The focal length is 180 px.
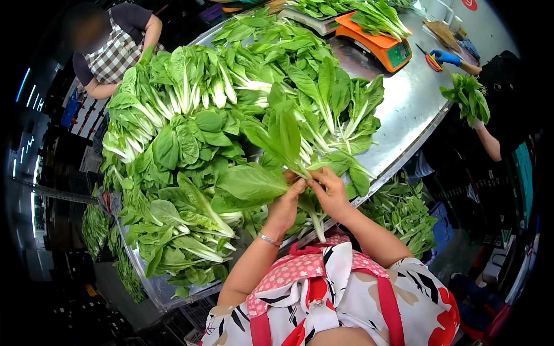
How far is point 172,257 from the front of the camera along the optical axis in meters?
0.361

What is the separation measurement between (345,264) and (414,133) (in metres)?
0.492

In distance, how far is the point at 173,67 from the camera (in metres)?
0.337

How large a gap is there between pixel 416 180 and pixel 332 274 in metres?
1.396

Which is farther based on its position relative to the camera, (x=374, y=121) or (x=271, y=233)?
(x=374, y=121)

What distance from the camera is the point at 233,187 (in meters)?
0.282

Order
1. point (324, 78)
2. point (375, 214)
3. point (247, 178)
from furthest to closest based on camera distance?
1. point (375, 214)
2. point (324, 78)
3. point (247, 178)

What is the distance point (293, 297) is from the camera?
194 mm

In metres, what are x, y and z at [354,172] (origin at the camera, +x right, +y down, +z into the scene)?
(0.207, -0.005, 0.441)

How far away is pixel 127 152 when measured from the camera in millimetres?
357

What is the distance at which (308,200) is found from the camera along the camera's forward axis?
43.2 cm

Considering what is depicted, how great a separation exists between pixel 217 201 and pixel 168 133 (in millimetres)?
219

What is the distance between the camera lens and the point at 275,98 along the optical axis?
421mm

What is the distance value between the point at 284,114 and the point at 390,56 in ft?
1.809

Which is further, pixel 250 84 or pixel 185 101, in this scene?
pixel 250 84

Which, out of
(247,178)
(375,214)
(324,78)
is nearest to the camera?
(247,178)

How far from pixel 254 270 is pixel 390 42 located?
79.4cm

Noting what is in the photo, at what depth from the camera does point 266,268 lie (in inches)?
12.89

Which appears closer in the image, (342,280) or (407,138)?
(342,280)

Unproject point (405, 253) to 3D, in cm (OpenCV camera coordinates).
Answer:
(27.8, 17.1, 28.1)

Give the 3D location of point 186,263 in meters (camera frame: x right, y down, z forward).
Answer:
(-0.232, 0.228, 0.369)

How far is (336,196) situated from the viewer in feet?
1.091

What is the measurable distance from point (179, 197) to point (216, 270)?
256 millimetres
